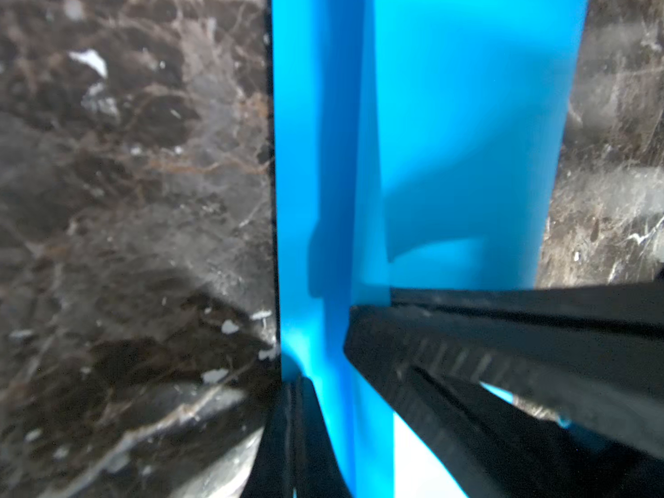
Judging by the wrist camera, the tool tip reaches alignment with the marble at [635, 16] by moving up.
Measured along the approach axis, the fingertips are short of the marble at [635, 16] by 5.5 inches.
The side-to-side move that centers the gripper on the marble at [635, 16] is 7.9 inches to the right.
